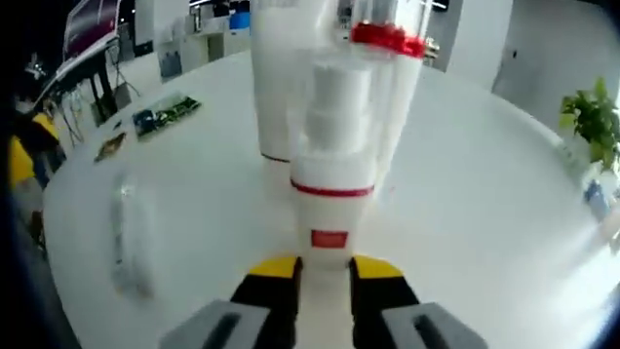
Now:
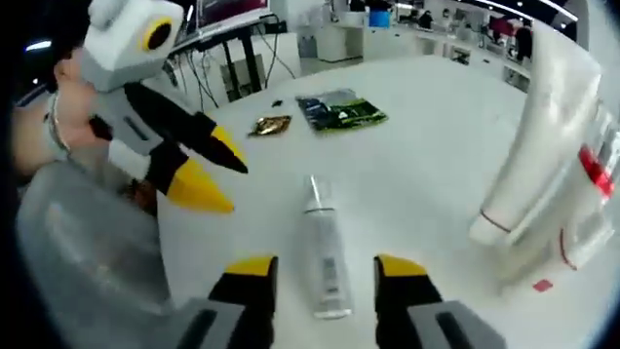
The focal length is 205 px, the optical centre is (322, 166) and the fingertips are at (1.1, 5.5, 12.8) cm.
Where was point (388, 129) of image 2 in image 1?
[202, 114]
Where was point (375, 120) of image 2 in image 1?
[190, 111]
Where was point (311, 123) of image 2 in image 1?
[137, 133]
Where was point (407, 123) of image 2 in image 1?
[221, 103]
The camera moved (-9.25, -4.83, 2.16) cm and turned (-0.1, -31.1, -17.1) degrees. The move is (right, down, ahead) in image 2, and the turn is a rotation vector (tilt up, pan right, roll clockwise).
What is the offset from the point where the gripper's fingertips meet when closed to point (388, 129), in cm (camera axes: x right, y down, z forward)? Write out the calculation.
In image 1: (202, 114)
Lens distortion: too large to triangulate
Depth by eye: about 29.3 cm
Right of the camera: about 10.0 cm
Down from the camera: about -5.6 cm
Offset = (right, down, depth) - fingertips = (10.0, -5.6, 29.3) - (1.1, 5.5, 12.8) = (8.9, -11.1, 16.5) cm
Would the fingertips close on that exact spot? no
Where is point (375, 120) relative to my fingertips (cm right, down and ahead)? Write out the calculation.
In image 1: (190, 111)
Lens distortion: too large to triangulate
Depth by eye: about 30.8 cm
Right of the camera: about 8.4 cm
Down from the camera: about -7.2 cm
Offset = (right, down, depth) - fingertips = (8.4, -7.2, 30.8) - (1.1, 5.5, 12.8) = (7.3, -12.7, 18.0) cm
Would the fingertips close on that exact spot? no
